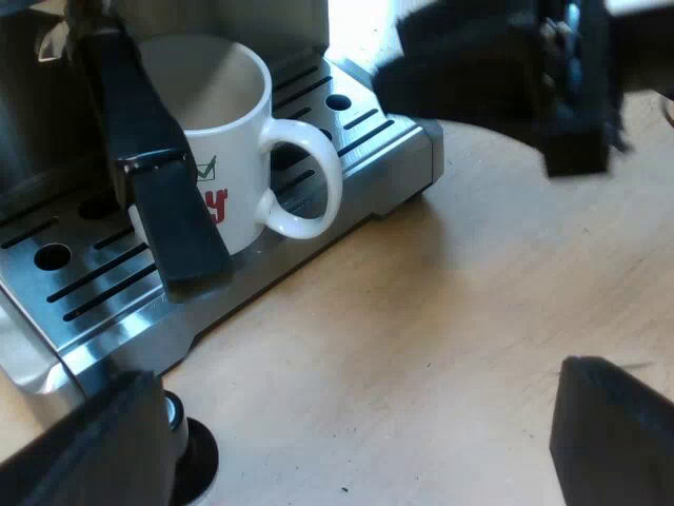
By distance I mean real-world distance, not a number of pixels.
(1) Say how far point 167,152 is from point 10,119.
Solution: Around 7.2 inches
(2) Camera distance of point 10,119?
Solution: Around 13.5 inches
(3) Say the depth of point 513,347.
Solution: Around 16.3 inches
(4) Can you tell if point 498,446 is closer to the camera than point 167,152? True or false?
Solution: False
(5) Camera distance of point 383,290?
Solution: Around 17.0 inches
